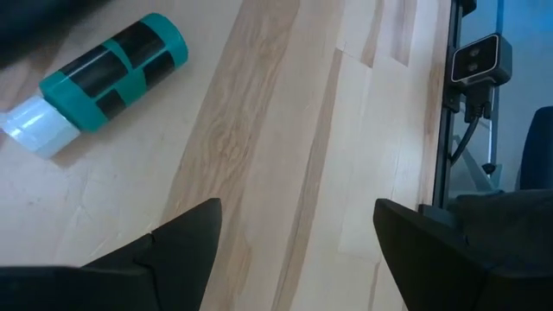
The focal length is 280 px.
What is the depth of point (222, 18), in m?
0.213
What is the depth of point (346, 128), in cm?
24.3
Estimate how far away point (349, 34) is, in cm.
26.4
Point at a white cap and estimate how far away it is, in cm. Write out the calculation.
Position in the image: (35, 124)
Opposite edges: (23, 144), (55, 109)
Span in pixels = √((55 - 23)² + (144 - 109)²) = 47 px
Physical span ≈ 2.2 cm
Depth = focal length · physical span / span in pixels = 280 · 2.2 / 47 = 13.1 cm
